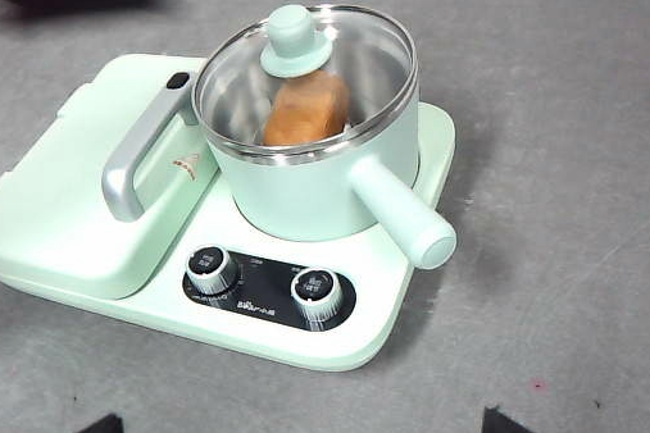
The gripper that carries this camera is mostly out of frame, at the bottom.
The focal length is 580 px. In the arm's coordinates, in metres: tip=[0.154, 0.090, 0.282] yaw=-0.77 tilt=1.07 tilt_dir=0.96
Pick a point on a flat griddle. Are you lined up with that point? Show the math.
Flat griddle: at (73, 205)
Going straight down, the gripper lands: below the picture
Error right in the picture ≈ -0.226 m
Error up in the picture ≈ 0.286 m
Picture right, in the arm's axes = (cos(yaw), sin(yaw)) = (cos(-0.77), sin(-0.77)) = (0.718, -0.696)
Picture up, in the arm's axes = (-sin(yaw), cos(yaw)) = (0.696, 0.718)
Move = error right * picture right + error up * picture up = -0.226 * (0.718, -0.696) + 0.286 * (0.696, 0.718) = (0.037, 0.363) m
New position = tip + move = (0.154, 0.090) + (0.037, 0.363) = (0.191, 0.453) m
Distance to move = sqrt(0.037^2 + 0.363^2) = 0.365 m
Lined up (within 0.02 m)? 0.365 >= 0.02, so no
